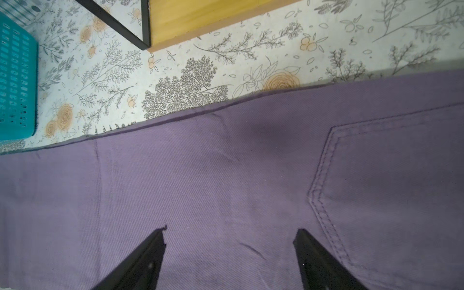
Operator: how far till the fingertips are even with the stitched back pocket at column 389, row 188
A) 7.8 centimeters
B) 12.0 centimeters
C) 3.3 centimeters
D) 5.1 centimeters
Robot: D
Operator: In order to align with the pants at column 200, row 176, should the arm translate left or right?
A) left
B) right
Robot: A
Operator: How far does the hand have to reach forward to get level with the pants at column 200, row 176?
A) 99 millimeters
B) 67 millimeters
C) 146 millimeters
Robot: A
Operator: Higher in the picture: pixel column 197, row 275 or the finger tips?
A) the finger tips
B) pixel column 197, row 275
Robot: A
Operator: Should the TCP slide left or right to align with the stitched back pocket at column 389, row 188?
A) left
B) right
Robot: B
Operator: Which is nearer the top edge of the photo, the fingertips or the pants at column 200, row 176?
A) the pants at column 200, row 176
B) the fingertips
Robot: A
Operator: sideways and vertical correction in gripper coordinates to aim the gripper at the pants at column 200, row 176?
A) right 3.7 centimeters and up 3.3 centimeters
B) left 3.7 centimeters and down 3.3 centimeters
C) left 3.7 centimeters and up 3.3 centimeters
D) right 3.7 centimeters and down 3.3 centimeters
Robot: B
